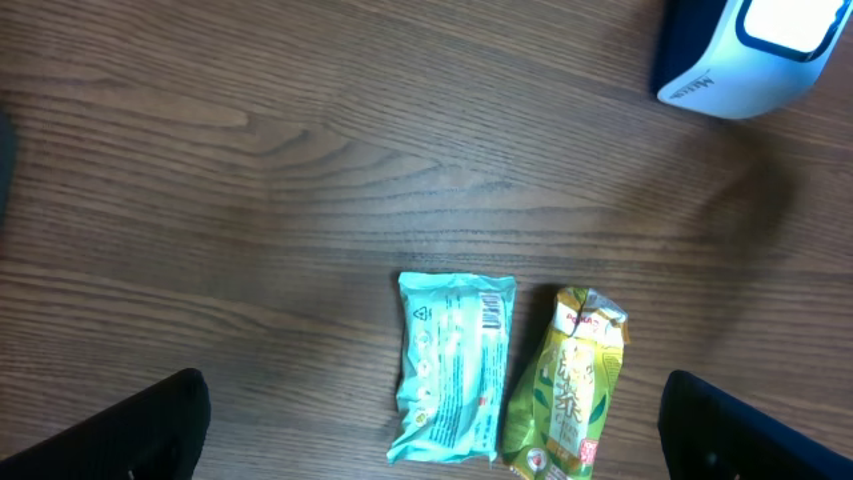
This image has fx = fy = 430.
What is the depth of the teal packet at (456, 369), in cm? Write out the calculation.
Real size ≈ 6.9 cm
Opposite edges: (402, 366), (504, 373)
Size in the image = √((504 − 402)² + (373 − 366)²) = 102 px
Distance = focal length × real size ÷ size in the image = 430 × 6.9 ÷ 102 = 29.1 cm
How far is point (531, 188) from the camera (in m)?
0.321
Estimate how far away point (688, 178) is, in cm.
34.5
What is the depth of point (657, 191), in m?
0.341
